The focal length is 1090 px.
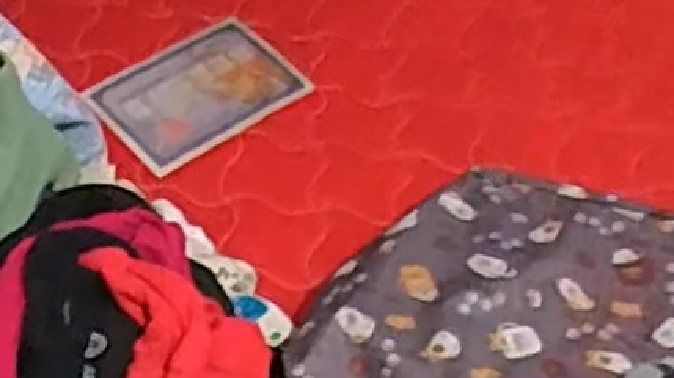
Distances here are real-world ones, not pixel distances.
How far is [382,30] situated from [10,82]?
0.628 m

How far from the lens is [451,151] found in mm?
1431

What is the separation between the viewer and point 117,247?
1004mm

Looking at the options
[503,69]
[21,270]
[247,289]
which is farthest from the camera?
[503,69]

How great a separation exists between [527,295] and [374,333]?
0.172 meters

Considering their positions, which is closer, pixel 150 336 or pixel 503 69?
pixel 150 336

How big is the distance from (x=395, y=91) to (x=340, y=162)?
0.149 meters

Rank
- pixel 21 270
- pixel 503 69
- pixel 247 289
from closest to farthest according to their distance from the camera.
pixel 21 270
pixel 247 289
pixel 503 69

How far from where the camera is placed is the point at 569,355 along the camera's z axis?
111.6 centimetres

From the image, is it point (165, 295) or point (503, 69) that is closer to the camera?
point (165, 295)

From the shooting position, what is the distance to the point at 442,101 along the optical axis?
1486mm

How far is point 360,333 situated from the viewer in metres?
1.110

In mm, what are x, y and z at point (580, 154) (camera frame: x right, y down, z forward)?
(309, -45, 1435)

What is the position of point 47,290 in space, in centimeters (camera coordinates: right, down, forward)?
(-25.6, 9.1, 95.5)

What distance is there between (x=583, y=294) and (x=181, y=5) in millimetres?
691

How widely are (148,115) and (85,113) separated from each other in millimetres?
129

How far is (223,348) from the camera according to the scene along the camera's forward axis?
102.5 cm

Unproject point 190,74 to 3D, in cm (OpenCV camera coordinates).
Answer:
(-19.1, -15.0, 141.3)

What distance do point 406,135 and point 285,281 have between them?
287 mm

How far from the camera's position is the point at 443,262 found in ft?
3.875

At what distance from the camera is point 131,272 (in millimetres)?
987

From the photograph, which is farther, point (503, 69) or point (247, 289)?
point (503, 69)

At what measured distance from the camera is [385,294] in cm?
113.9
